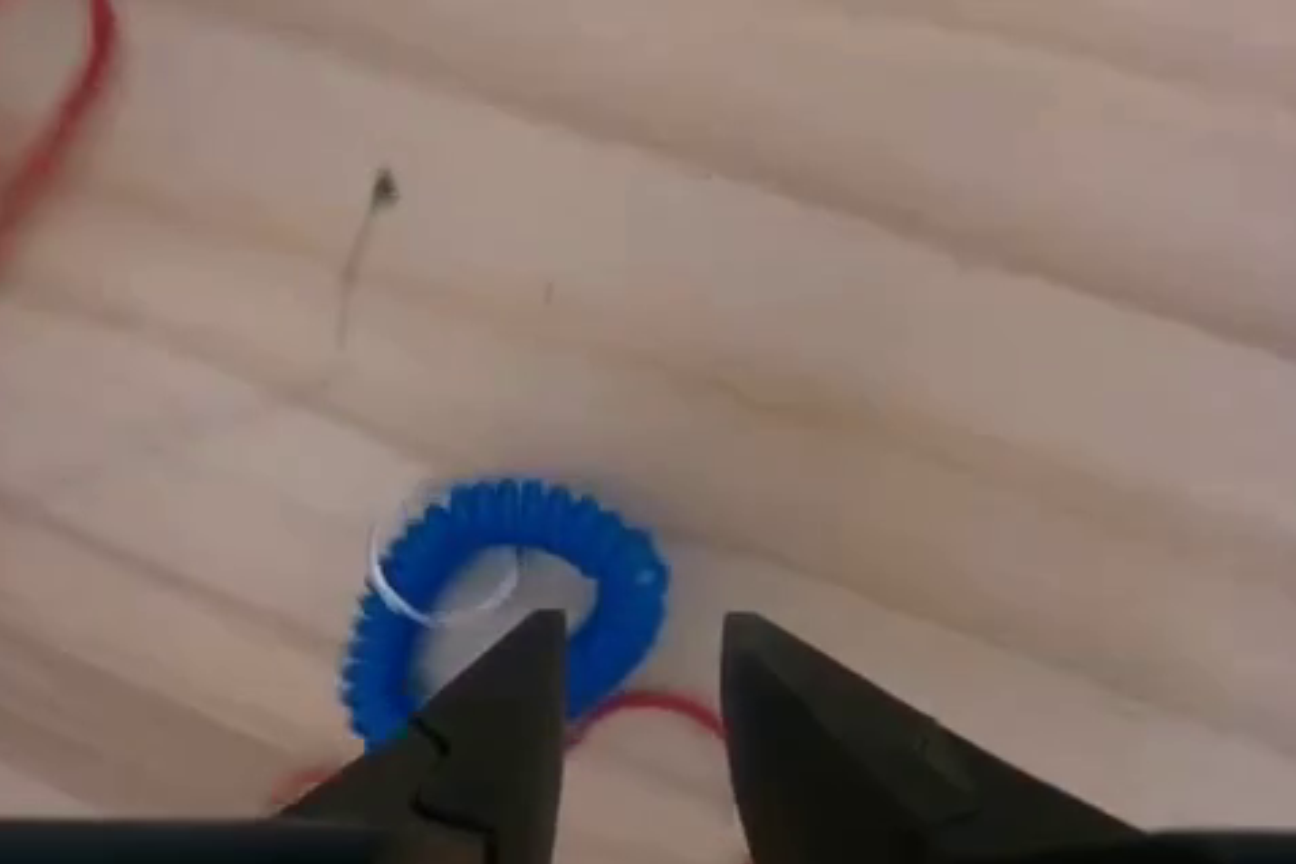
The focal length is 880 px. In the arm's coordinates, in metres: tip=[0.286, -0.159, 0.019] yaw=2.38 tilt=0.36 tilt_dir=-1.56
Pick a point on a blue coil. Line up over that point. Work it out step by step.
Blue coil: at (523, 514)
Spot straight below the gripper: (689, 593)
Gap right in the picture ≈ -0.024 m
Gap up in the picture ≈ 0.013 m
Picture right, in the arm's axes = (cos(yaw), sin(yaw)) = (cos(2.38), sin(2.38)) = (-0.724, 0.690)
Picture up, in the arm's axes = (-sin(yaw), cos(yaw)) = (-0.690, -0.724)
Move = gap right × picture right + gap up × picture up = -0.024 × (-0.724, 0.690) + 0.013 × (-0.690, -0.724) = (0.008, -0.026) m
New position = tip + move = (0.286, -0.159) + (0.008, -0.026) = (0.294, -0.185) m
Length of the move = √(0.008² + (-0.026)²) = 0.027 m
Lined up already (within 0.02 m)? 0.027 ≥ 0.02, so no
